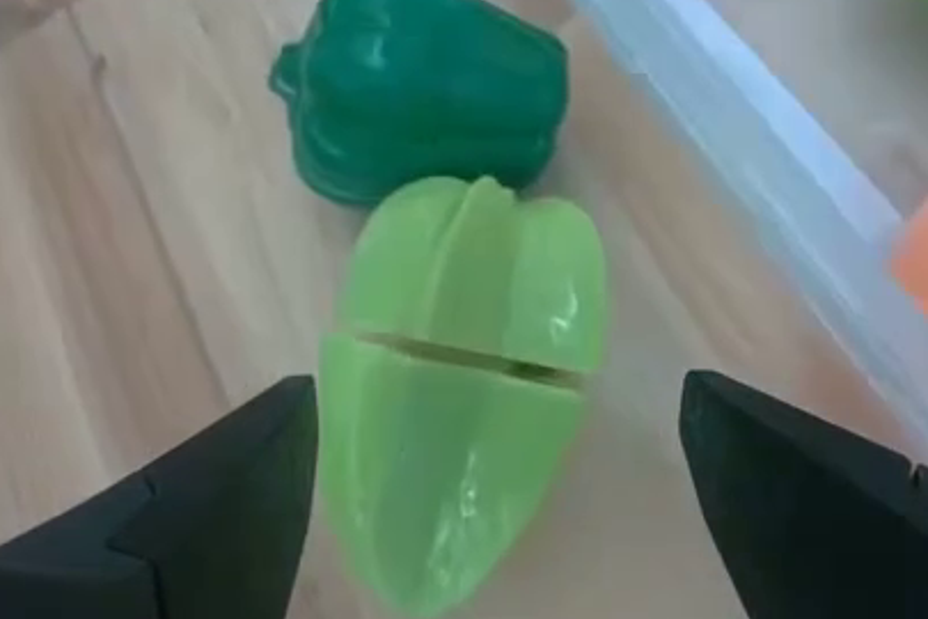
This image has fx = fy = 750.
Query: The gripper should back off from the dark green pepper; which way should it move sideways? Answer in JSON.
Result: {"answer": "right"}
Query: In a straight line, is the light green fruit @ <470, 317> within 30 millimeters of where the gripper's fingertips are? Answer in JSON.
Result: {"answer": true}
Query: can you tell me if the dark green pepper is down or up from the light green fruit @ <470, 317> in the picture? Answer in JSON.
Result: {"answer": "up"}
